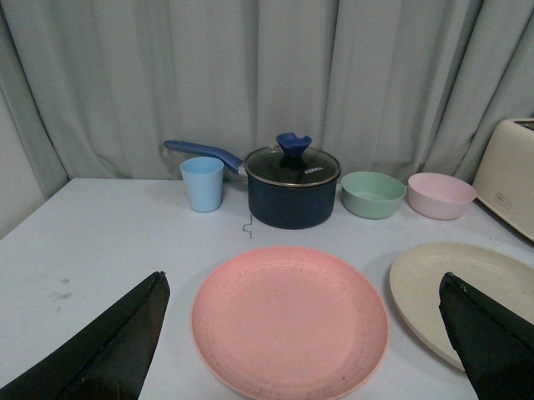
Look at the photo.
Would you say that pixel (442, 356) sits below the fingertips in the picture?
yes
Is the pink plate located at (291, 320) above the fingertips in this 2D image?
no
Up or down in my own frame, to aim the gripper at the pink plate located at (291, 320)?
down
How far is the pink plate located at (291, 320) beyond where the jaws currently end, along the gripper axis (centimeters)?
20.7 centimeters
